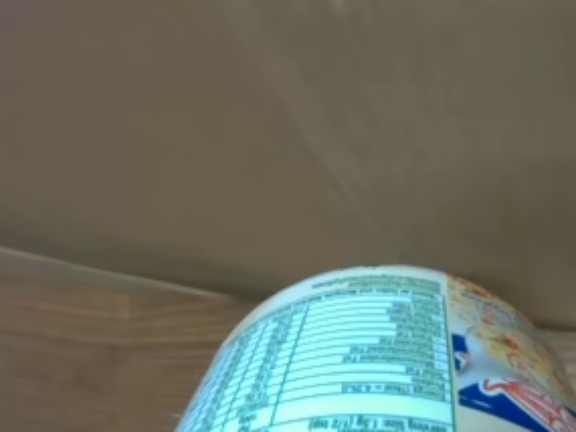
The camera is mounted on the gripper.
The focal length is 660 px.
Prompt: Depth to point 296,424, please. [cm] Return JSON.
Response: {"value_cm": 7.4}

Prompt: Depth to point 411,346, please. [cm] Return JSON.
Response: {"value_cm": 8.3}

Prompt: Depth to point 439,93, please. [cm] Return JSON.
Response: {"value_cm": 22.3}

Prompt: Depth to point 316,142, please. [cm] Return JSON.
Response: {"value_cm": 27.6}

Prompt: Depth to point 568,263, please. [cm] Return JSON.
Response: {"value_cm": 28.3}

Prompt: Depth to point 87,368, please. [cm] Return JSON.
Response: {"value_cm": 49.2}

